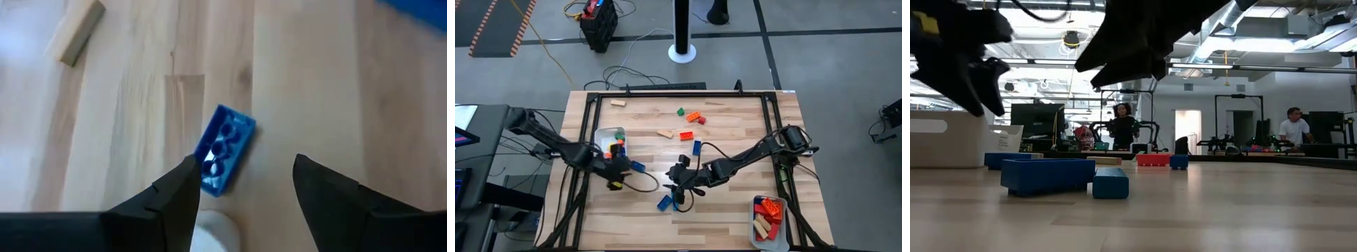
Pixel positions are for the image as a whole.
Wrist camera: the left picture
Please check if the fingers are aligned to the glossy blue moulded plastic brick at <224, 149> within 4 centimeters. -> yes
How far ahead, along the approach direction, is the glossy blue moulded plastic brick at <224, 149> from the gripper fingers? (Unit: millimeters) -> 60 millimeters
